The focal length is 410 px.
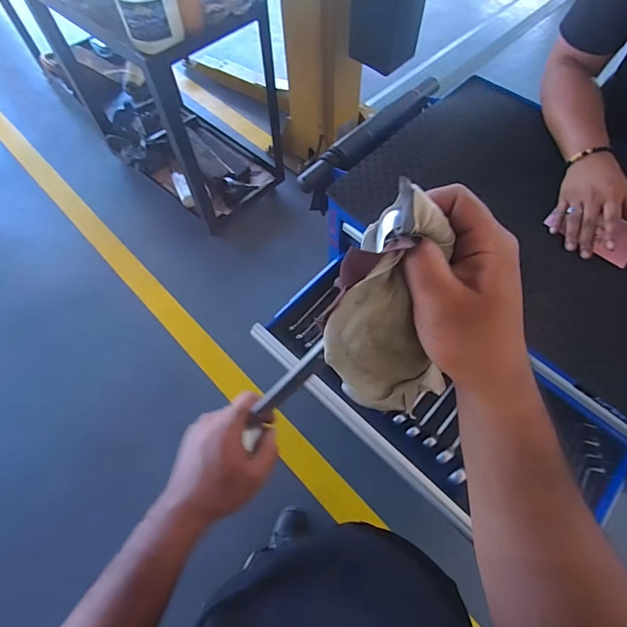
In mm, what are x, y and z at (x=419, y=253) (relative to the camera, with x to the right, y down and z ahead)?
(58, -33, 219)

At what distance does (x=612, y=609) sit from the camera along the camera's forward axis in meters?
0.285

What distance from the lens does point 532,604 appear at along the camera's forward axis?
0.971ft

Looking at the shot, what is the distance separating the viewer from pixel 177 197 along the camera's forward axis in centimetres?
188.7

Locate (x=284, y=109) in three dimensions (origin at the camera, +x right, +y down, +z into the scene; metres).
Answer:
(-0.152, -1.052, 2.023)

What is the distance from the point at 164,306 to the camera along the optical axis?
181.8 centimetres

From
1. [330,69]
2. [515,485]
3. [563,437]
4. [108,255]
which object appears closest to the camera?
[515,485]

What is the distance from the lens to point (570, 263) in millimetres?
636

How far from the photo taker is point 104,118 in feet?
6.942

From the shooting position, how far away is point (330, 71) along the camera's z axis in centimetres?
157.0

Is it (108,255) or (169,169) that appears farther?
(169,169)

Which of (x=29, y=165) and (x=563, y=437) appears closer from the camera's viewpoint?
(x=563, y=437)

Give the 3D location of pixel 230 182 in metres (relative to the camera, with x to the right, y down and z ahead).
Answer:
(-0.374, -0.593, 1.802)

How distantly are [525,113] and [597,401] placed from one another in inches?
21.46

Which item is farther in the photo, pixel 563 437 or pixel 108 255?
pixel 108 255

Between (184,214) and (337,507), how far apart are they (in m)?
1.396

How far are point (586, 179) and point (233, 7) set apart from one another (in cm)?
125.7

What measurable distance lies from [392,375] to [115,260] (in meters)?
1.823

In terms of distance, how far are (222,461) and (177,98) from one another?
7.786 feet

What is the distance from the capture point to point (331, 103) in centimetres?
167.8

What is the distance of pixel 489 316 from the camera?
221 mm

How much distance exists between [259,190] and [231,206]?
0.152m

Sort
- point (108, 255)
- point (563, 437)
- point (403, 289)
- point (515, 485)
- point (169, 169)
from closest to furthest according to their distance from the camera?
point (403, 289), point (515, 485), point (563, 437), point (108, 255), point (169, 169)
